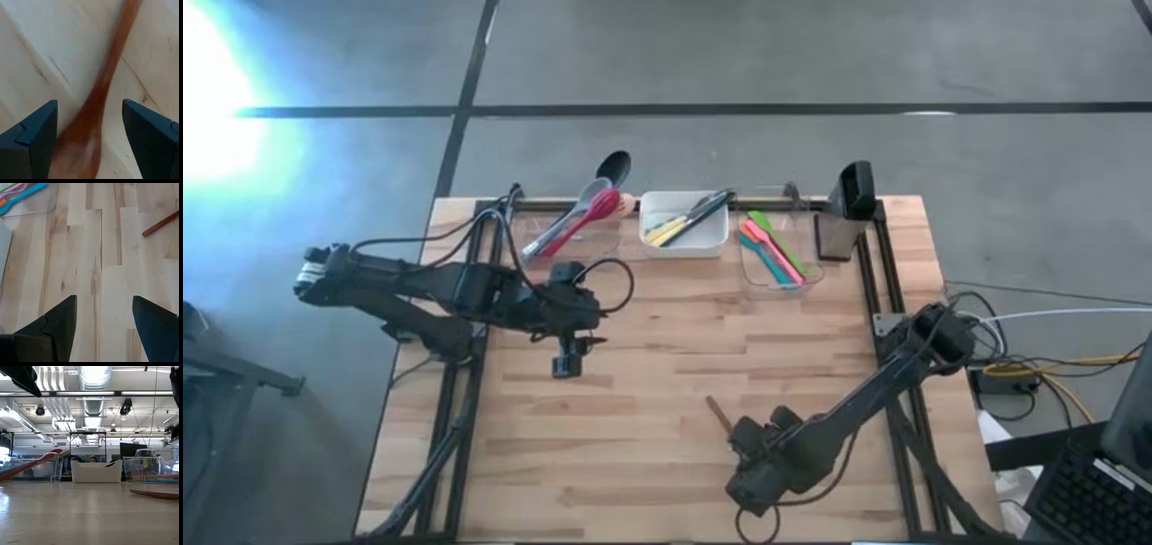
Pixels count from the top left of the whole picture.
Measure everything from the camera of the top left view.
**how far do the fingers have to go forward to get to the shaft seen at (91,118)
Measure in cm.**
1.8cm

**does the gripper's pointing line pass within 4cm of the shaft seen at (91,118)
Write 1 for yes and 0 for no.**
1

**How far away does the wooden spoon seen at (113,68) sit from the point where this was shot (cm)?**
12.9cm

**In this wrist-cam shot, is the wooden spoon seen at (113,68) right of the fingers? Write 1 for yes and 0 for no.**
1

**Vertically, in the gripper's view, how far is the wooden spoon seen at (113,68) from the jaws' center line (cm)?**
1.7cm up

